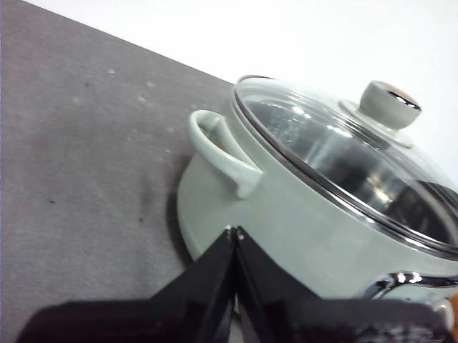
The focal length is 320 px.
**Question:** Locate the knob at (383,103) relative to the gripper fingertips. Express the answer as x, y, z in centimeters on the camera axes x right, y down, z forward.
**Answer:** (11.5, -8.0, 11.9)

